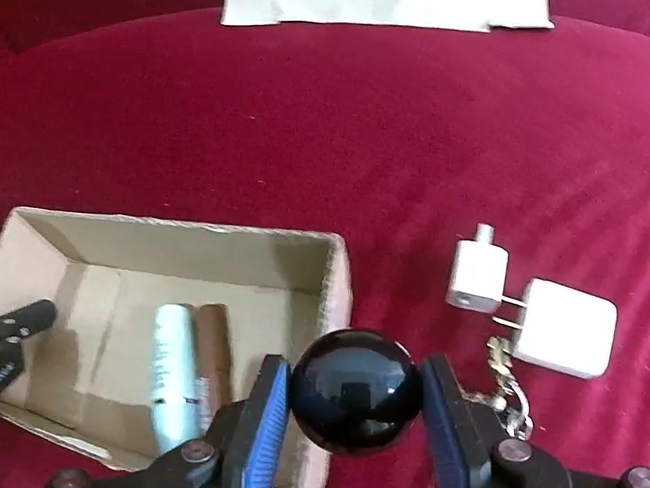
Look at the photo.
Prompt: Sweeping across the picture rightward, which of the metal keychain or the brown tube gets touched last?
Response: the metal keychain

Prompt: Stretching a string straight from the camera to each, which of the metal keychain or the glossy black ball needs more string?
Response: the metal keychain

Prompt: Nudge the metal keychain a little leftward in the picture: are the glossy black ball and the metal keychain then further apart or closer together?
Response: closer together

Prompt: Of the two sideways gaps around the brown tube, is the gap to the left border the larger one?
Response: no

